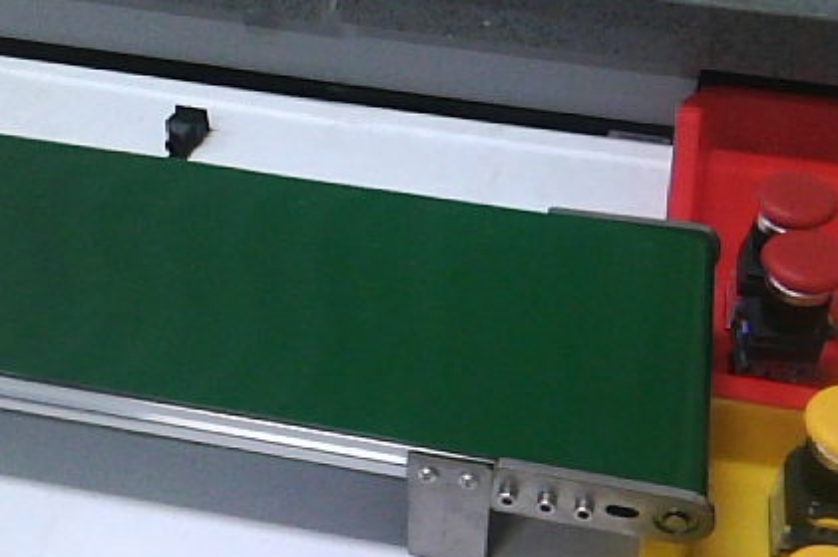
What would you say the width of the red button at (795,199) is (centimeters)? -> approx. 3.4 cm
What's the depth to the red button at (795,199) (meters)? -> approx. 0.449 m
